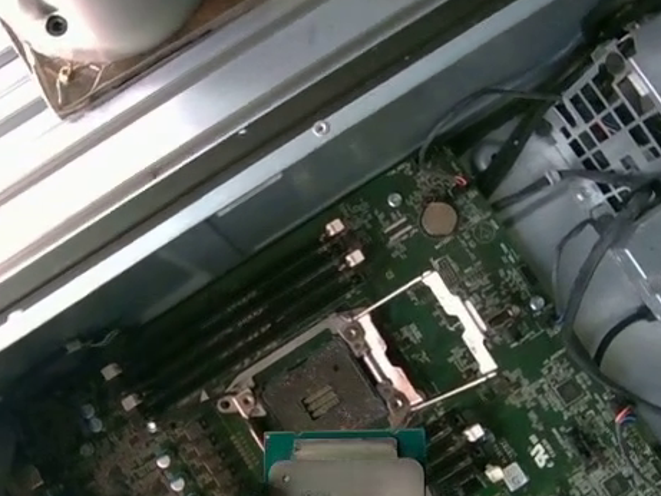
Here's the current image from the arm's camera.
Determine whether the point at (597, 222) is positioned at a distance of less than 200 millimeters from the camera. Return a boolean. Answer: false
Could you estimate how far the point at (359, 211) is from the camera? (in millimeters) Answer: Roughly 335 millimeters.
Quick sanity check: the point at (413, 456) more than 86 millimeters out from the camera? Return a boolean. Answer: true
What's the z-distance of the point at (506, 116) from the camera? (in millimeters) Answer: 358 millimeters or so.
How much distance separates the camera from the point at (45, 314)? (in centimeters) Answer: 17.8 centimeters from the camera.
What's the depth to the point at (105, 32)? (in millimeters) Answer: It's about 341 millimeters away.
